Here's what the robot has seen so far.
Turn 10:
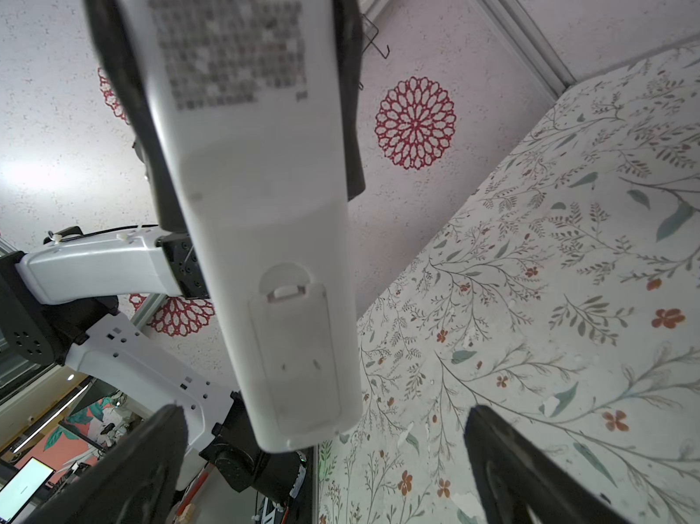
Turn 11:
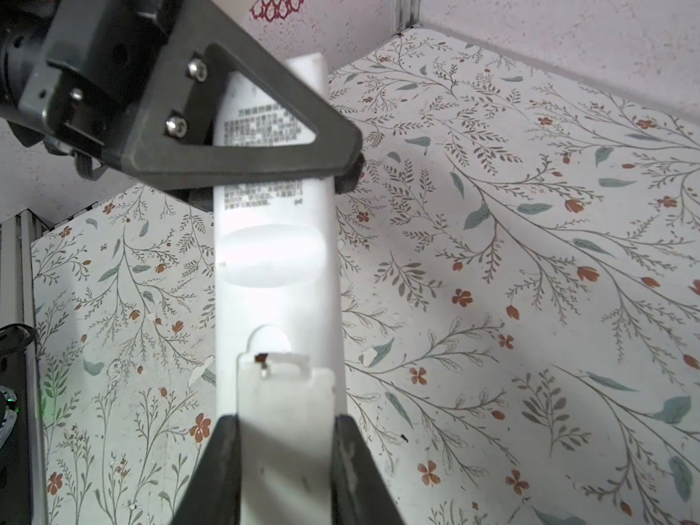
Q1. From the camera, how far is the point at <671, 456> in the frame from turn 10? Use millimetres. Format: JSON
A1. {"value_mm": 184}

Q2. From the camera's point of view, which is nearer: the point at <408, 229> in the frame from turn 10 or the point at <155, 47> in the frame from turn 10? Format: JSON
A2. {"value": "point at <155, 47> in the frame from turn 10"}

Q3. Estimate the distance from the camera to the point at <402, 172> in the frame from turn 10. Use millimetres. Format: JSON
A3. {"value_mm": 649}

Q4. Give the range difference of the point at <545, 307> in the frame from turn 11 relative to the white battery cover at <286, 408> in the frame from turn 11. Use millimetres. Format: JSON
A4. {"value_mm": 242}

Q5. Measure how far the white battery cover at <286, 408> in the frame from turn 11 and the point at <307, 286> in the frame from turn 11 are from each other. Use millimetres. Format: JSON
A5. {"value_mm": 44}

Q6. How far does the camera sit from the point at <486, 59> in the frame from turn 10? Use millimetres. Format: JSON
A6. {"value_mm": 614}

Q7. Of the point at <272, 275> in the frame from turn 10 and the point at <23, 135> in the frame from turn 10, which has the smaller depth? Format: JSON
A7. {"value": "point at <272, 275> in the frame from turn 10"}

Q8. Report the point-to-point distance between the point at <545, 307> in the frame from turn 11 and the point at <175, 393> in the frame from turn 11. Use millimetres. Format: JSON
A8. {"value_mm": 326}

